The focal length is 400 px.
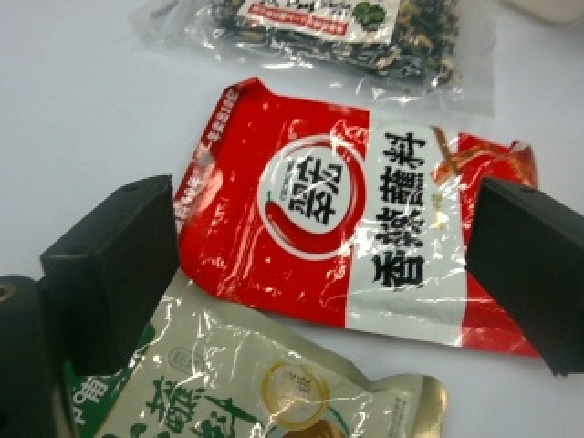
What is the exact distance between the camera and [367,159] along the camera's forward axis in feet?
0.809

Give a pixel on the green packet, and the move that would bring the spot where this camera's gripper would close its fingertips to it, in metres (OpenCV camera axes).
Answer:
(250,391), offset (-0.024, 0.079, 0.062)

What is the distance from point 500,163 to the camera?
0.237 meters

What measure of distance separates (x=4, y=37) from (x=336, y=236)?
298mm

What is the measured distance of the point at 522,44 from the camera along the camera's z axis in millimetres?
342

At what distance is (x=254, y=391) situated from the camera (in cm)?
17.0

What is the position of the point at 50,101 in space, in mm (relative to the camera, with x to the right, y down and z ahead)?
(-165, -80, 271)

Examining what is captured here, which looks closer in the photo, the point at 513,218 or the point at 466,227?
the point at 513,218

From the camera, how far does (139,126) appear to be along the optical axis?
0.263 metres

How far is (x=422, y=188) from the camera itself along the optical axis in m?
0.238

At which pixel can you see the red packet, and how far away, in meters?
(342, 219), 0.228 meters

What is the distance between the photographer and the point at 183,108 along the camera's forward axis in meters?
0.275

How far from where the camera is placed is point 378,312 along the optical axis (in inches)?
7.69

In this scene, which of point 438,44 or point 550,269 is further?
point 438,44

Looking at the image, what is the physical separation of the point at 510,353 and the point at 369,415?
0.081 meters

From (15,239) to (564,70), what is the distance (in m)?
0.419

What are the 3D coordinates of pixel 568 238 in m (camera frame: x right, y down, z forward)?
(0.053, 0.004, 0.074)

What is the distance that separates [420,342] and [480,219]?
11.9cm

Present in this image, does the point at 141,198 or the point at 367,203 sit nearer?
the point at 141,198
